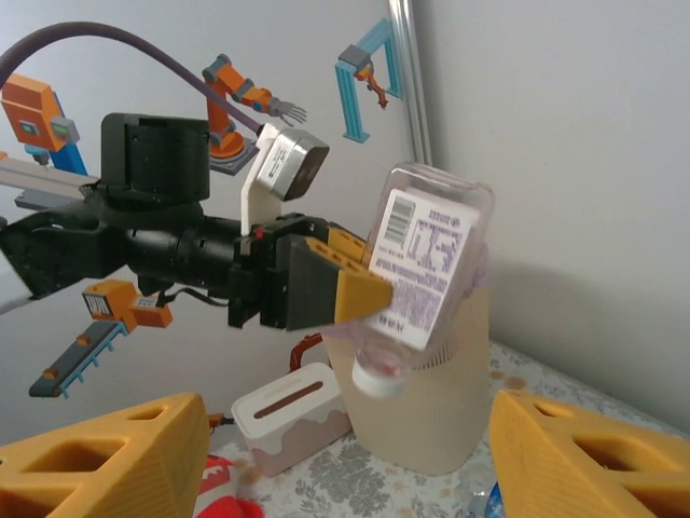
> How far is the surface at (173, 349) away from the surface at (372, 463)?
A) 15cm B) 41cm C) 25cm D) 9cm
B)
> Check whether the surface at (98, 450) lies at a greater depth than the surface at (173, 349).
A) Yes B) No
B)
> How far does the surface at (153, 105) lie from the point of view of this shot?
A) 68cm B) 32cm
A)
> What distance is the surface at (666, 296) from the camera at?
A) 62cm B) 34cm
A)
> How distant is the surface at (98, 450) from the surface at (666, 296)?
A) 75cm B) 42cm
A)
> Estimate the distance that separates the surface at (615, 90) and the surface at (153, 105).
A) 33cm B) 305cm C) 70cm D) 146cm
C)
> At what distance from the camera does the surface at (615, 90) appear?
A) 60cm B) 279cm C) 129cm
A)
